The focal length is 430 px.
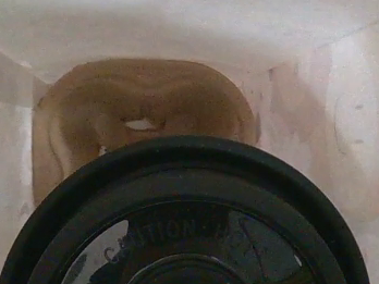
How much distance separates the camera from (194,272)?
0.08m

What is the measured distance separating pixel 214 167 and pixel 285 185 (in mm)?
17

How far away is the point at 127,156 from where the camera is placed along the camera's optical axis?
0.09m

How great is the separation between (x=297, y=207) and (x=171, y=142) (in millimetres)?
32

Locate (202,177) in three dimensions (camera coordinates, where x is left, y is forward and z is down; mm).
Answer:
(-3, 85, 7)

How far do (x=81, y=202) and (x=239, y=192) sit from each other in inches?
1.41

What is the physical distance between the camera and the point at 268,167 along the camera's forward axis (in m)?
0.10

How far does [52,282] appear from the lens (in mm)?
81

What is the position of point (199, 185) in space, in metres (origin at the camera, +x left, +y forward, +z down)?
(-0.002, 0.085, 0.009)

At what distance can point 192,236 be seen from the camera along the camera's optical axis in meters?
0.08

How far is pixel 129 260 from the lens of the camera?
8.3 cm

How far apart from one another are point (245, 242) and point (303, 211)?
0.02 m

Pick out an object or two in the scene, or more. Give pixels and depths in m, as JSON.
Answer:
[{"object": "takeout coffee", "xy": [186, 280], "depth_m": 0.081}]

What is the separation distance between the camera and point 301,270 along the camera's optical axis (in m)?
0.08

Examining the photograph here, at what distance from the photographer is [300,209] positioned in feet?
0.32
